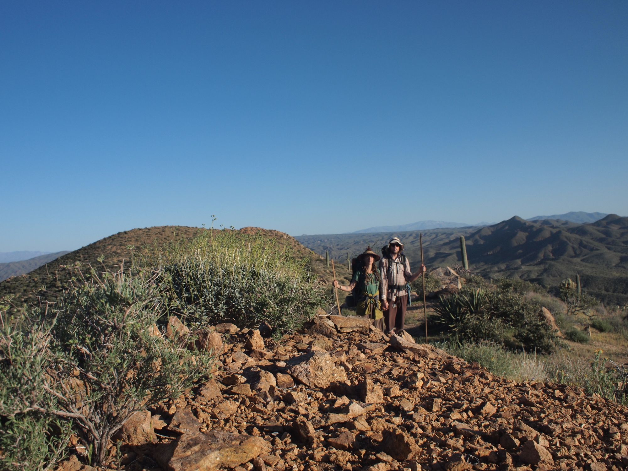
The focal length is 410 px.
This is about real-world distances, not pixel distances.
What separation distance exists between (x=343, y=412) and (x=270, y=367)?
104cm

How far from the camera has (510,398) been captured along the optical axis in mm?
3531

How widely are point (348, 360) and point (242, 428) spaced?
1.60m

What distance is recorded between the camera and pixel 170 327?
12.1ft

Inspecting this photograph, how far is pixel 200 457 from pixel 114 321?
928 mm

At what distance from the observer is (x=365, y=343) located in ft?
15.5

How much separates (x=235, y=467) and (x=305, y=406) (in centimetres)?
84

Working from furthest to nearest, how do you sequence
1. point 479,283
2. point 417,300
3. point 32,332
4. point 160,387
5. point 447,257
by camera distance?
point 447,257 > point 479,283 > point 417,300 > point 160,387 > point 32,332

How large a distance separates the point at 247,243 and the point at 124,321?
4872 millimetres

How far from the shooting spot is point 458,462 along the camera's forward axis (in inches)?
96.2

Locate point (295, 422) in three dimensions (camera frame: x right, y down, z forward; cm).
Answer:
(-12, 125, 274)

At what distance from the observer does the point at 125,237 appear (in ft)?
85.5

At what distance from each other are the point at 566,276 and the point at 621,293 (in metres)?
9.51

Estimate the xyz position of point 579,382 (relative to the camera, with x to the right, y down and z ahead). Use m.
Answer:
(3.33, 1.85, 5.15)

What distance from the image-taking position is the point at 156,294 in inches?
106

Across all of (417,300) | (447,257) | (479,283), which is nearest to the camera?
(417,300)

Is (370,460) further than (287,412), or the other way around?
(287,412)

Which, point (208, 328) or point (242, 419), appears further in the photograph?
point (208, 328)

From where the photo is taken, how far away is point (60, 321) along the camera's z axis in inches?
106

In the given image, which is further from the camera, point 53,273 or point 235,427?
point 53,273

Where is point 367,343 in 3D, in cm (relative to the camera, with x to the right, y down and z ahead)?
(61, 123, 470)

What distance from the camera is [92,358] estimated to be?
252cm

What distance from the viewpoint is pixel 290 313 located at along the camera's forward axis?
4820mm
